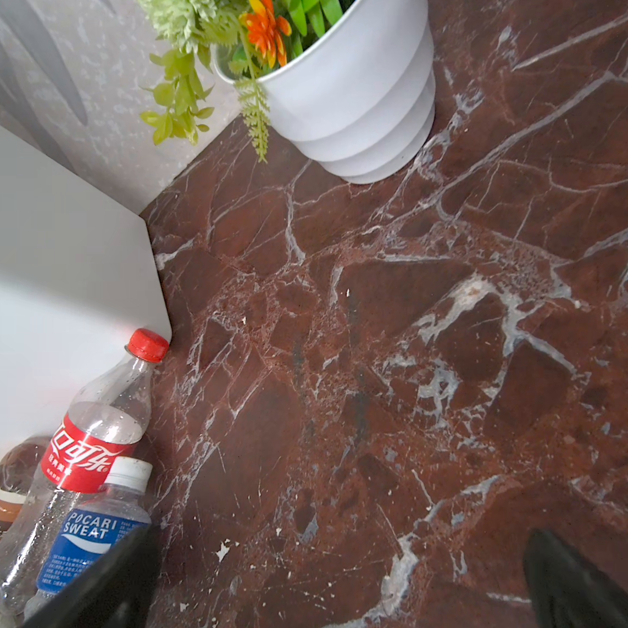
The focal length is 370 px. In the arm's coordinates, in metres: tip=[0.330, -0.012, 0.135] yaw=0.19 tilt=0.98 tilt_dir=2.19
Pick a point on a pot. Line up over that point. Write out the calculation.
Pot: at (352, 97)
Going straight down, the gripper lands at: (460, 516)
Offset right in the picture: about -0.010 m
Offset up in the picture: about 0.202 m
Picture right, in the arm's axes = (cos(yaw), sin(yaw)) = (cos(0.19), sin(0.19)) = (0.982, 0.189)
Picture up, in the arm's axes = (-sin(yaw), cos(yaw)) = (-0.189, 0.982)
Move = offset right * picture right + offset up * picture up = -0.010 * (0.982, 0.189) + 0.202 * (-0.189, 0.982) = (-0.048, 0.196) m
Target = tip + move = (0.330, -0.012) + (-0.048, 0.196) = (0.282, 0.184) m
Distance to move = sqrt((-0.048)^2 + 0.196^2) = 0.202 m
Lined up to begin with (within 0.02 m)? 0.202 >= 0.02, so no
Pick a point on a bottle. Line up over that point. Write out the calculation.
Bottle: at (106, 420)
Going straight down, the gripper lands at: (460, 516)
Offset right in the picture: about -0.265 m
Offset up in the picture: about 0.066 m
Picture right, in the arm's axes = (cos(yaw), sin(yaw)) = (cos(0.19), sin(0.19)) = (0.982, 0.189)
Picture up, in the arm's axes = (-sin(yaw), cos(yaw)) = (-0.189, 0.982)
Move = offset right * picture right + offset up * picture up = -0.265 * (0.982, 0.189) + 0.066 * (-0.189, 0.982) = (-0.273, 0.015) m
Target = tip + move = (0.330, -0.012) + (-0.273, 0.015) = (0.057, 0.003) m
Distance to move = sqrt((-0.273)^2 + 0.015^2) = 0.273 m
Lined up to begin with (within 0.02 m)? 0.273 >= 0.02, so no
